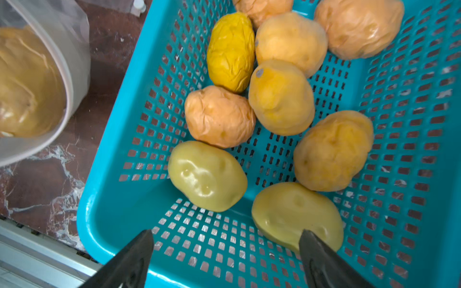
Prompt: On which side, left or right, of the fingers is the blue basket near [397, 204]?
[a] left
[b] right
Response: b

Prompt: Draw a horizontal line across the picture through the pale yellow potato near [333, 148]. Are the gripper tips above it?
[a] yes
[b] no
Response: b

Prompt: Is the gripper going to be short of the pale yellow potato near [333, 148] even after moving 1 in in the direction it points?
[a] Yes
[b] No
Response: a

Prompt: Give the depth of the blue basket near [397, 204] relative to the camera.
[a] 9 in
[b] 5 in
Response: b

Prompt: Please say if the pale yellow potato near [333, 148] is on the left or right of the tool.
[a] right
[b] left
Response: a

